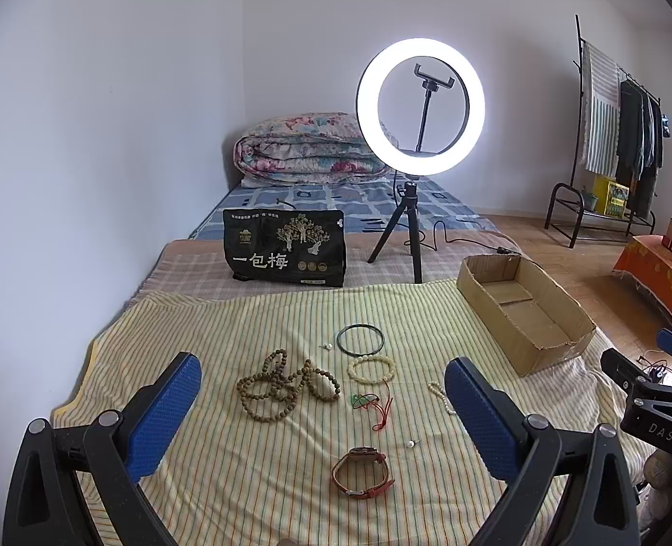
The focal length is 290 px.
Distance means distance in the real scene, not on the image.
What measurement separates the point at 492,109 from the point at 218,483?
221.2 cm

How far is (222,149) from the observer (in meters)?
1.12

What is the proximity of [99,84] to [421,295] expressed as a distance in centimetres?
72.9

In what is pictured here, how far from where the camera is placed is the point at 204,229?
85.7 cm

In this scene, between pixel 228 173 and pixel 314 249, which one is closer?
pixel 314 249

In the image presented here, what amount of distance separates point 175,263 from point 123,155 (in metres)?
0.29

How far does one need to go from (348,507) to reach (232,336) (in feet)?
1.00

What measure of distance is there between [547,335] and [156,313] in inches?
27.77

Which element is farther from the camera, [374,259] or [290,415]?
[374,259]

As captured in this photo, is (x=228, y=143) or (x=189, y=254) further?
(x=228, y=143)

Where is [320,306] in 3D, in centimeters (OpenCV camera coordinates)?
(-2.7, 5.7, 50.9)

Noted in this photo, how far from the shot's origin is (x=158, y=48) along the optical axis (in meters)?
0.47

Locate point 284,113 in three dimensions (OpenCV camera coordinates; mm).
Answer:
(-283, -913, 1490)

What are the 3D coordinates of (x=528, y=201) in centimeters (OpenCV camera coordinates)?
(152.1, -55.5, 190.8)

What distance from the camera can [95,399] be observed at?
0.953 ft

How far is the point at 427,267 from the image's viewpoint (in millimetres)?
633

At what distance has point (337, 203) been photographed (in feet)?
3.46

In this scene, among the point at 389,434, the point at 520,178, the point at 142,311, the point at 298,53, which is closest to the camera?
the point at 389,434

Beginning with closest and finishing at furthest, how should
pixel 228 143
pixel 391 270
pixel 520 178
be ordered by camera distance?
pixel 391 270
pixel 228 143
pixel 520 178

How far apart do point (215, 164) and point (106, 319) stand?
84.0 cm

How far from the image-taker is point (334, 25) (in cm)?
123.8

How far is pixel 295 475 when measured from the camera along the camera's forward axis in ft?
0.84

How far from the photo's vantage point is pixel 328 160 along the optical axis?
126.0 cm
